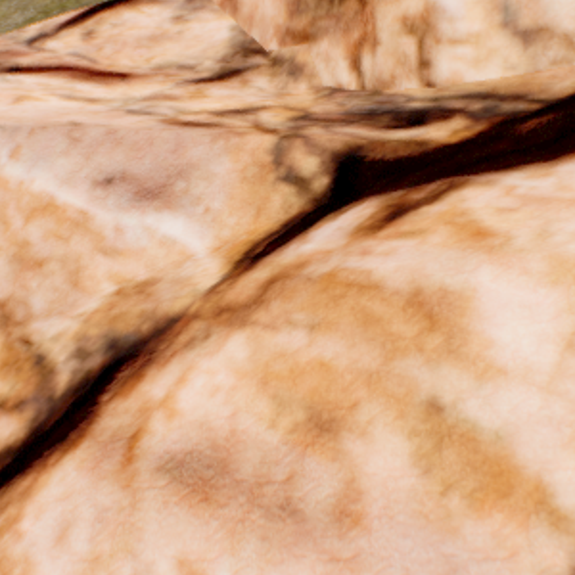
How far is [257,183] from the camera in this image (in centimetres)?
436

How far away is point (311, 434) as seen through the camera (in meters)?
2.59

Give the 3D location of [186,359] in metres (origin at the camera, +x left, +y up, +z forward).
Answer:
(0.53, -0.36, 3.18)

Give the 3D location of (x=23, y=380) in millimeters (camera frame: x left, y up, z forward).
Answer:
(1682, -579, 3867)

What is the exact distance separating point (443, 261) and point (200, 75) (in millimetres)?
4647

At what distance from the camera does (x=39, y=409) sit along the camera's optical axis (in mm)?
3528

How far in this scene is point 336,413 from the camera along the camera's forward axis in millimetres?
2600

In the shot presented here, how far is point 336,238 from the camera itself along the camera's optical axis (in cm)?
349

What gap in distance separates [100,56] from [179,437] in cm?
594

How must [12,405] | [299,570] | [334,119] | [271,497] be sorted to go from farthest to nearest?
[334,119]
[12,405]
[271,497]
[299,570]

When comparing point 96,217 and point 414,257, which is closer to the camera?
point 414,257

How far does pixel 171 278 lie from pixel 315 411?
5.80 ft

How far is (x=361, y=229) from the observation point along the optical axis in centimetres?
346

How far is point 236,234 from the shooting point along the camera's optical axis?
429 centimetres

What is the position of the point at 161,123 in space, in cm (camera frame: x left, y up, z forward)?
(106, 139, 501)

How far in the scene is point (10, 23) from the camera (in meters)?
10.4

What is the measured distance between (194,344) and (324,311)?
0.76 metres

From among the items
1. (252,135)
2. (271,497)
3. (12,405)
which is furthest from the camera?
(252,135)

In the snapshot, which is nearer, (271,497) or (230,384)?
(271,497)

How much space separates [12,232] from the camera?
16.0ft

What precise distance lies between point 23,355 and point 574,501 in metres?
3.37

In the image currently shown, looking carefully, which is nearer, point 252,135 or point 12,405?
point 12,405

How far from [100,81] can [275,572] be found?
5.68 meters
